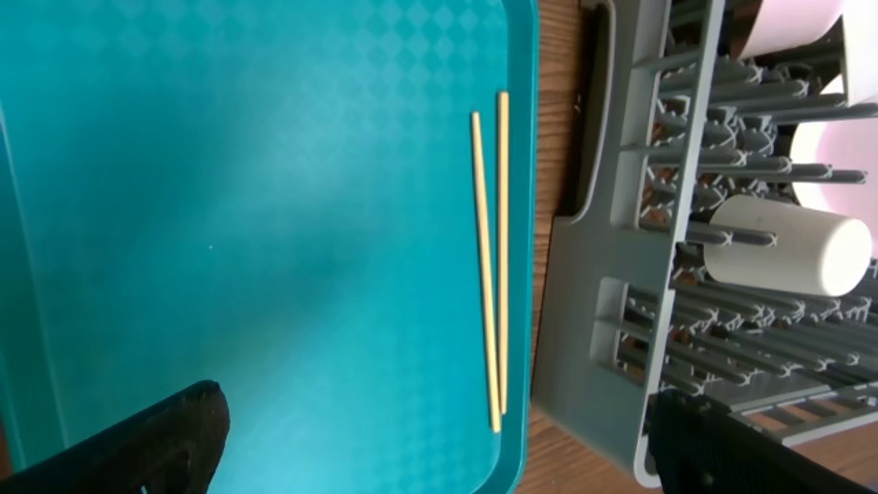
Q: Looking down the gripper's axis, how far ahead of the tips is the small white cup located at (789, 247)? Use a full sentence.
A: In the gripper's forward direction, the gap from the tips to the small white cup located at (789, 247) measures 213 mm.
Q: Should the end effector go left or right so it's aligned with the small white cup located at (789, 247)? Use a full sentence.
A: To reach the small white cup located at (789, 247), the hand has to go right.
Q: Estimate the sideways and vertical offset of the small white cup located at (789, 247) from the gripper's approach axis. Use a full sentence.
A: The alignment correction needed for the small white cup located at (789, 247) in the end effector's frame is 250 mm right and 66 mm down.
